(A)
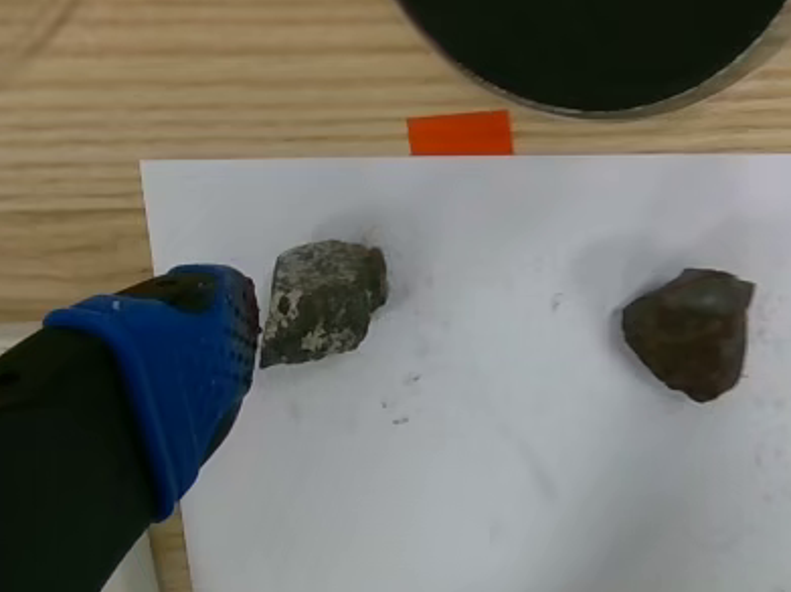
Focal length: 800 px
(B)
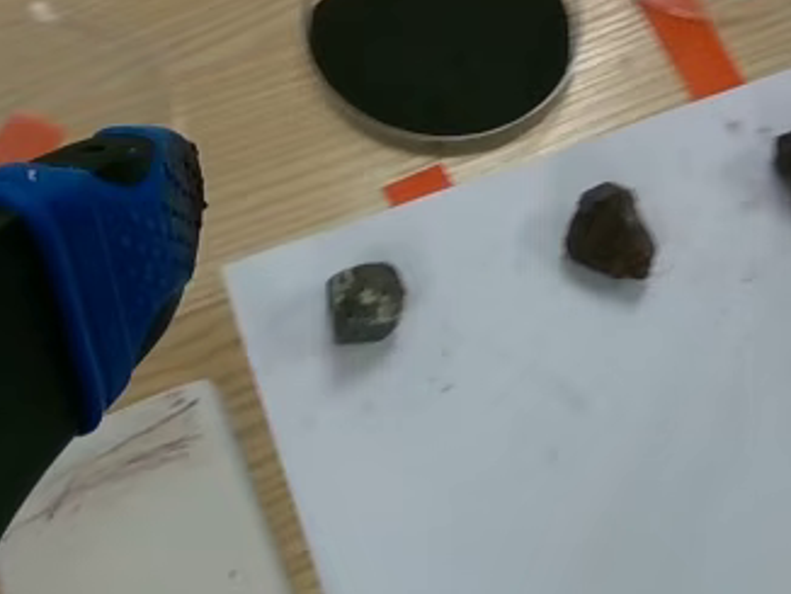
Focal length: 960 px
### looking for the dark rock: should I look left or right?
Right

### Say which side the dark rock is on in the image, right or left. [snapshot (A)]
Right

